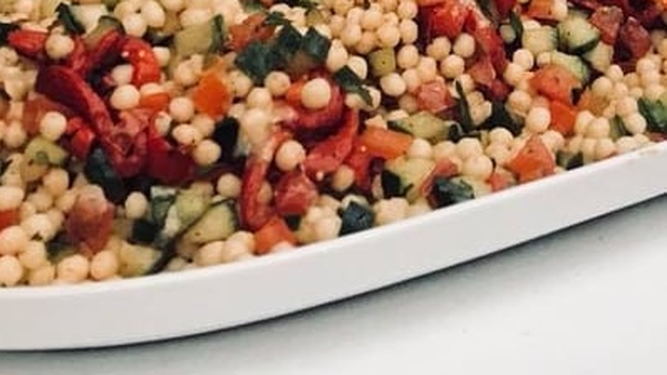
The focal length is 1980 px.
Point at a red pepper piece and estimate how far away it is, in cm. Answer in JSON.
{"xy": [255, 181], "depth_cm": 54.9}
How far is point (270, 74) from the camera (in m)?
0.569
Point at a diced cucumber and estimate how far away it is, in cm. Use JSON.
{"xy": [423, 126], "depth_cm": 58.5}
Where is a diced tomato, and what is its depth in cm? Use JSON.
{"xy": [384, 143], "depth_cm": 57.2}
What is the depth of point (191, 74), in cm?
57.5
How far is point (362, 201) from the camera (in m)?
0.558
